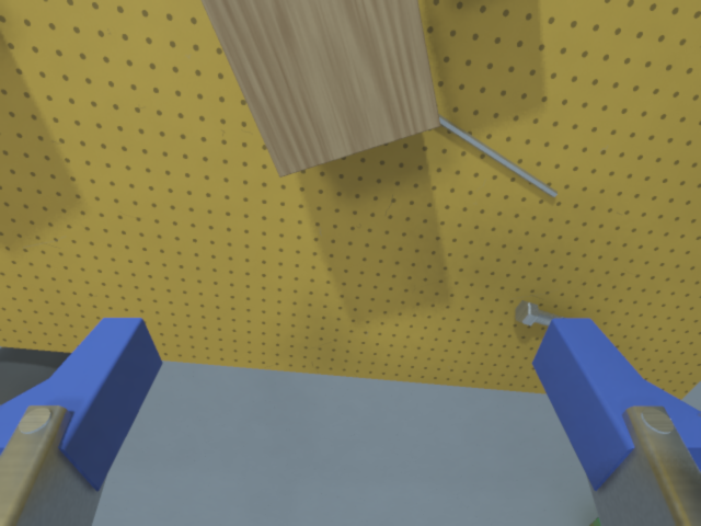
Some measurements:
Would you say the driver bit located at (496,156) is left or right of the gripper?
Right.
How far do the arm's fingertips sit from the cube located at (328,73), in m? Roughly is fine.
0.07 m.
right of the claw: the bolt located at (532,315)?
Yes.
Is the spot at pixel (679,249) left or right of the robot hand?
Right.
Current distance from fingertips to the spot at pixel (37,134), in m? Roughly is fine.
0.17 m.
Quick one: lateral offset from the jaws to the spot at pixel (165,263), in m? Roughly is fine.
Left by 0.10 m.
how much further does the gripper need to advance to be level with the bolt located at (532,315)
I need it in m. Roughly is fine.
0.09 m.
